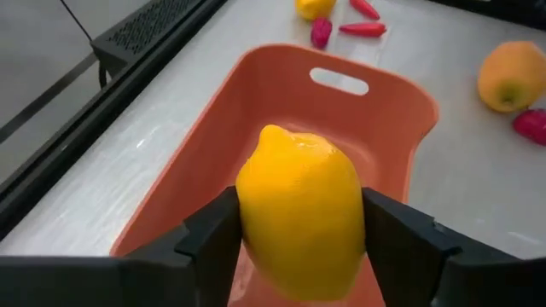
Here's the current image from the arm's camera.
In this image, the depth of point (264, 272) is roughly 3.8 inches.
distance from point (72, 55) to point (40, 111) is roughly 16.4 inches
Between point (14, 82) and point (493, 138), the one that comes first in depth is point (493, 138).
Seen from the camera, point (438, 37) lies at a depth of 13.5 inches.
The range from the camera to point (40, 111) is 52.4 inches.
